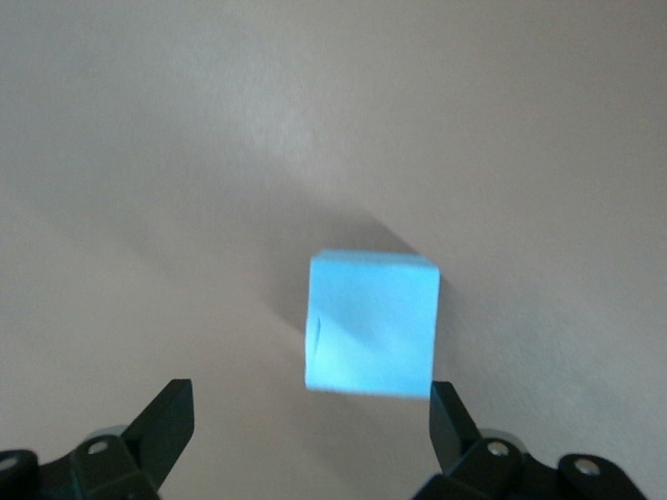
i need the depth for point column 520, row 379 24 cm.
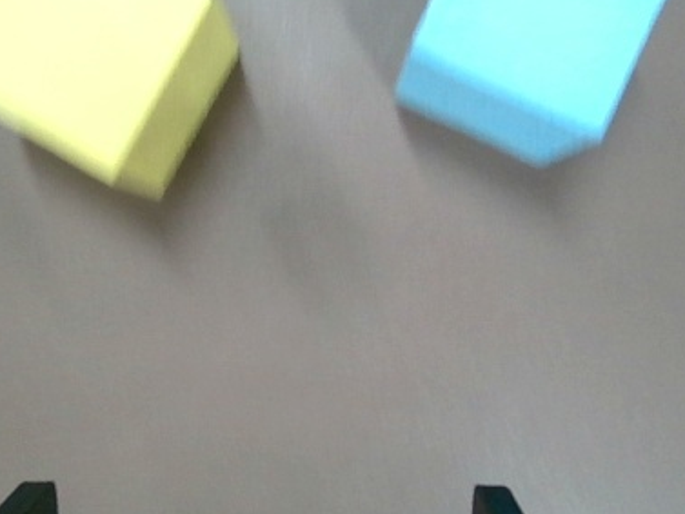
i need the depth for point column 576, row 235 26 cm.
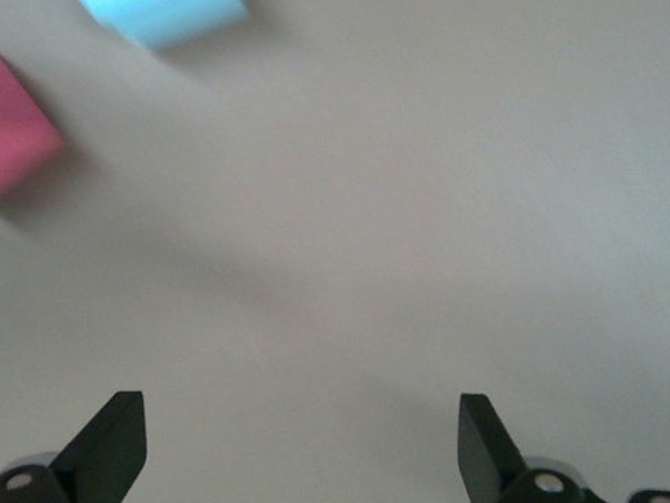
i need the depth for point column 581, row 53 27 cm.
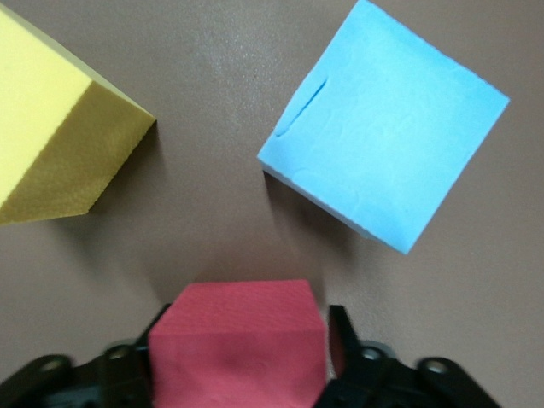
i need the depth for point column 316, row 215 17 cm.
